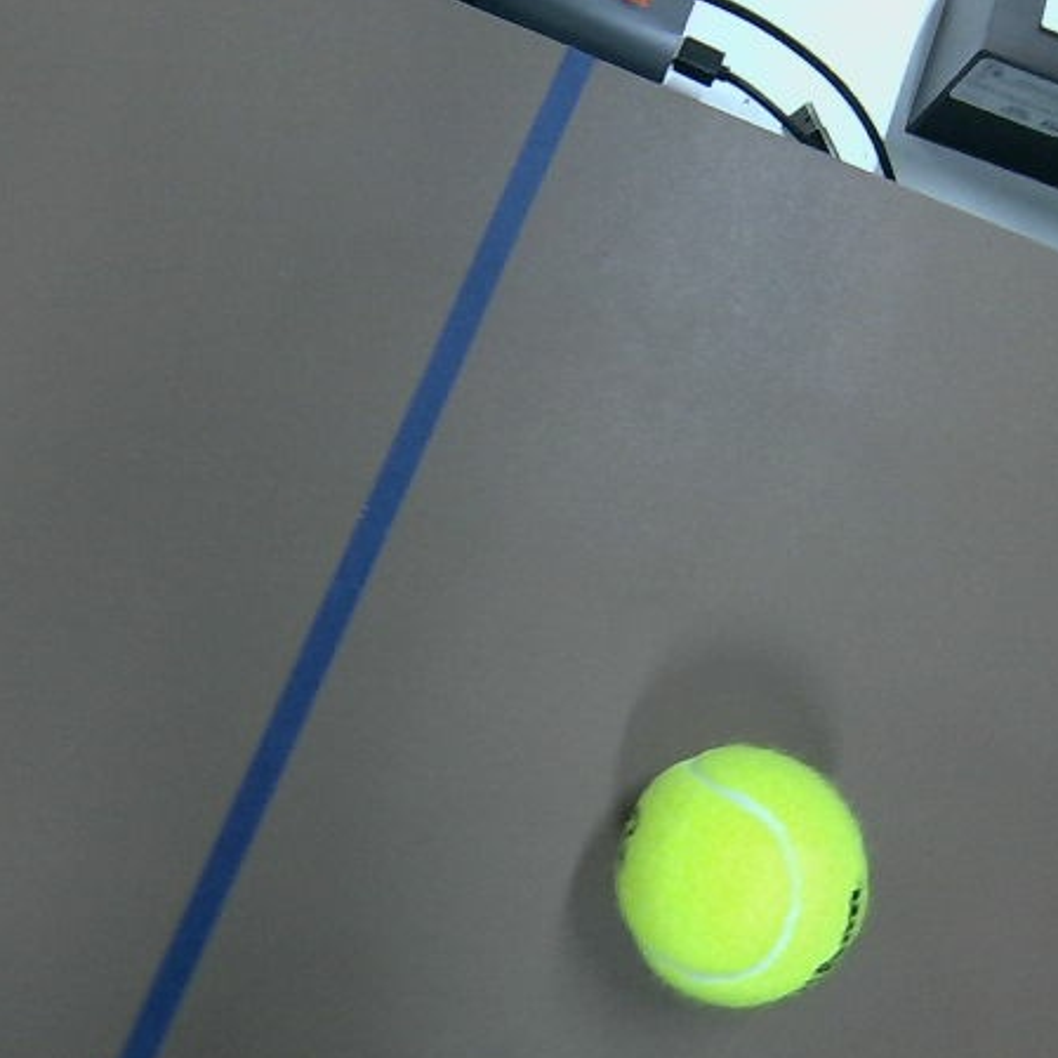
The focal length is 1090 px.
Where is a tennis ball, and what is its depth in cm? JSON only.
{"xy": [743, 854], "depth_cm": 28.9}
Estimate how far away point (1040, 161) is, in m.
0.448
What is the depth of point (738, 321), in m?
0.363
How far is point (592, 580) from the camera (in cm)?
35.2
